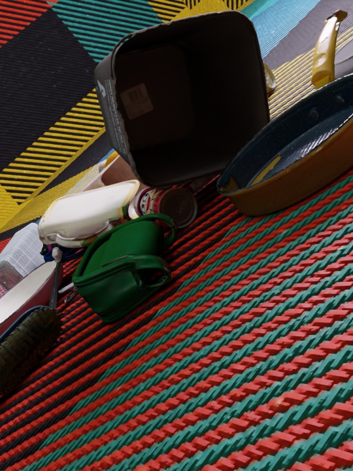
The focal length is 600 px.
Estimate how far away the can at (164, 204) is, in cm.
82.9
